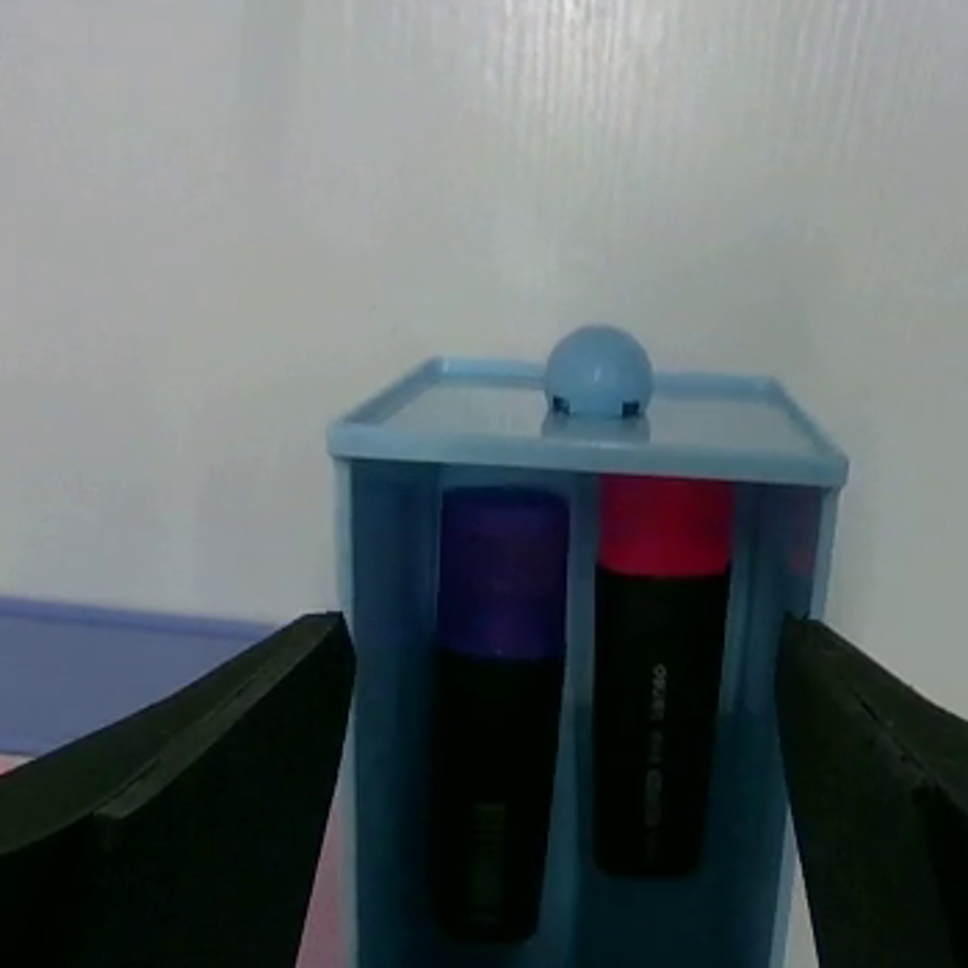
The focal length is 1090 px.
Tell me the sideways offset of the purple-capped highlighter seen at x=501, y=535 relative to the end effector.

0.012 meters left

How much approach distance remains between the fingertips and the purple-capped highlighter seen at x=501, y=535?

0.052 meters

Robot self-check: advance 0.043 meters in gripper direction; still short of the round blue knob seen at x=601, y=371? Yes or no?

Yes

